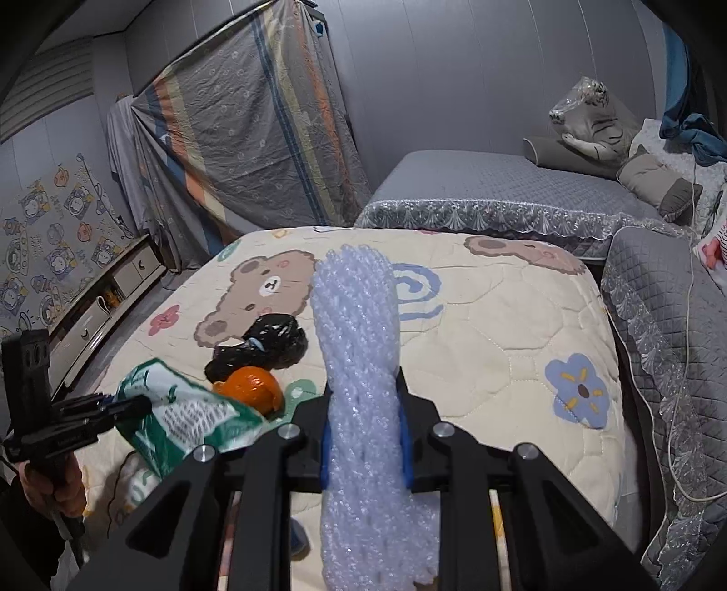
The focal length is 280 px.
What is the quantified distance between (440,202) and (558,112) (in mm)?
1078

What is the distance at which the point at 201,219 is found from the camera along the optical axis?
173.0 cm

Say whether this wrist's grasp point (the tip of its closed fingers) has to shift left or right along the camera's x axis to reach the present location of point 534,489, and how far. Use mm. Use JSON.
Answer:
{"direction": "right", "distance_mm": 42}

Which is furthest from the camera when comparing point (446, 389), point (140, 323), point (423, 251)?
point (140, 323)

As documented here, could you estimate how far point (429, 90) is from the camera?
1311mm

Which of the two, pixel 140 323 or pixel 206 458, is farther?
pixel 140 323

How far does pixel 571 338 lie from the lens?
0.742 ft

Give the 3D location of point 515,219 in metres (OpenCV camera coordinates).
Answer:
(0.507, -0.302, 0.801)

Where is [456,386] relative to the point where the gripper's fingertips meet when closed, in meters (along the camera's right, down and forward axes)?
(0.080, 0.030, 0.099)

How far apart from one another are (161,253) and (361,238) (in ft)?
8.346

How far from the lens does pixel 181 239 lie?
1910mm

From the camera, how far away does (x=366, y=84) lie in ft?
4.505

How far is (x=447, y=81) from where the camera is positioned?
1233mm

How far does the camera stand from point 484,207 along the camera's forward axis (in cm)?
82.9

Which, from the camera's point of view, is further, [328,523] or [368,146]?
[368,146]

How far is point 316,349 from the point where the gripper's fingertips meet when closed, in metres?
0.186

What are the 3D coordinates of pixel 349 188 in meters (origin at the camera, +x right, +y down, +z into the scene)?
(-0.078, -0.661, 1.430)

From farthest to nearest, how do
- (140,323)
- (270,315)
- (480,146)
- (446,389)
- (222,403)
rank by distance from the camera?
1. (140,323)
2. (480,146)
3. (270,315)
4. (446,389)
5. (222,403)

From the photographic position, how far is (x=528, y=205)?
0.788 metres

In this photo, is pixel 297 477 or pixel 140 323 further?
pixel 140 323

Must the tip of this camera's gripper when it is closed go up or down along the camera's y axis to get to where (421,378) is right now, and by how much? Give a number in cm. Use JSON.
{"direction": "down", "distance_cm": 2.5}

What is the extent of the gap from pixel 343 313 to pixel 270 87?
1565 millimetres

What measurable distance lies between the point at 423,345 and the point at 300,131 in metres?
1.397

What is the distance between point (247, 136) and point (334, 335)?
165.8cm

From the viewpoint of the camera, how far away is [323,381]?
0.888ft

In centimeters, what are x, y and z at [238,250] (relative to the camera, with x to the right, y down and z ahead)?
(-28.1, -13.3, 57.2)

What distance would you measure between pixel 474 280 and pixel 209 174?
1.826 meters
